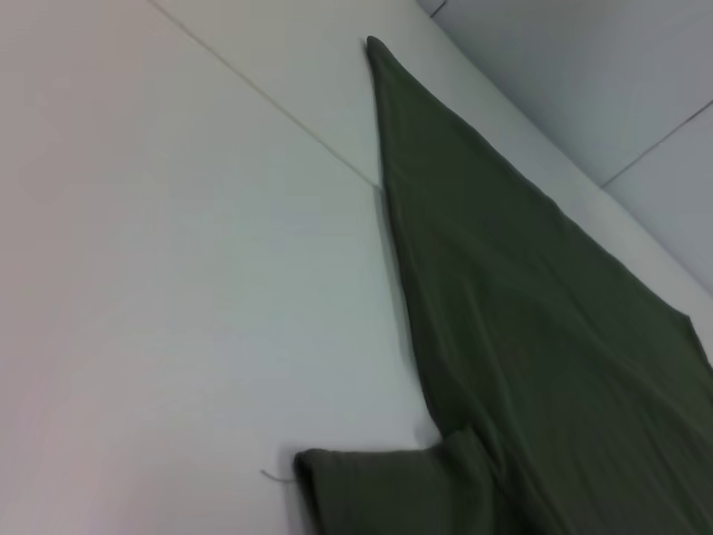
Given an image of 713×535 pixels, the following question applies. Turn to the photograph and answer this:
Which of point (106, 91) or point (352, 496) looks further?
point (106, 91)

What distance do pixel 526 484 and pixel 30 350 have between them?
212 mm

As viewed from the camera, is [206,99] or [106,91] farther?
[206,99]

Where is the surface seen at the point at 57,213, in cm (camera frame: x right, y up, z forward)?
(-9.0, 1.8, 21.2)

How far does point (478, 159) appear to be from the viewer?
1.956 ft

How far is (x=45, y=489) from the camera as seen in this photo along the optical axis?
0.156 meters

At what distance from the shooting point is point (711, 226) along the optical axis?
108.2 cm

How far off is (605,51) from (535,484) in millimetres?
779

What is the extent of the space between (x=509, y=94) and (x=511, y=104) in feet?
0.058

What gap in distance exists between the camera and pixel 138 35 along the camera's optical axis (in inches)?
12.62

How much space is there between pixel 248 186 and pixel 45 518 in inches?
7.14

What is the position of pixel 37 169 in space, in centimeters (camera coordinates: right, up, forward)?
(-9.9, 3.2, 21.7)

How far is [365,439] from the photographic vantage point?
0.816ft

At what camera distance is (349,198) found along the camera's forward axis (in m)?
0.375

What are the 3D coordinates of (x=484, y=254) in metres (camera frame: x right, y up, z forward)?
(0.093, 0.012, 0.468)

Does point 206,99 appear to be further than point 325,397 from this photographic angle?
Yes

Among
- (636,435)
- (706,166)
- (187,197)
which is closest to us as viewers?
(187,197)

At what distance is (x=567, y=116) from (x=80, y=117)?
0.847 m

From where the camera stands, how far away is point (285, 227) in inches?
12.03

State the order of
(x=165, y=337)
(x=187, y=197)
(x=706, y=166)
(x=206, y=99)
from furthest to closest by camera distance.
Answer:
(x=706, y=166) → (x=206, y=99) → (x=187, y=197) → (x=165, y=337)

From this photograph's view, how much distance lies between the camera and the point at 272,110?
0.377m

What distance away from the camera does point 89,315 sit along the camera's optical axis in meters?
0.196

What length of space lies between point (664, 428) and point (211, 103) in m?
0.397
